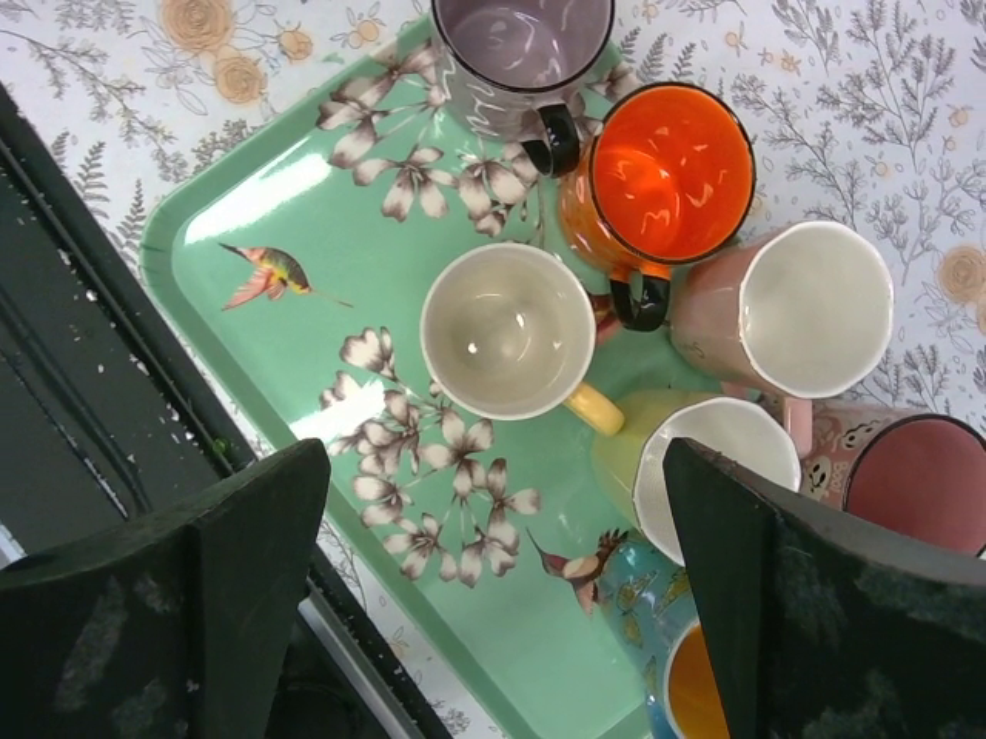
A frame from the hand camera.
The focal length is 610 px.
Question: Calling sorted(objects, key=lambda o: o.y) on pixel coordinates with y pointing down, which is first, the pink mug near (786, 316) or the black handle near (556, 157)?
Answer: the black handle

Question: Would nudging the pink mug near (786, 316) a little to the right in the camera's view make the gap between the pink mug near (786, 316) and the gripper smaller or larger?
Answer: larger

Question: Scanning the image left to right, which of the pink mug near (786, 316) or the black handle near (556, 157) would the arm reach last?
Answer: the pink mug

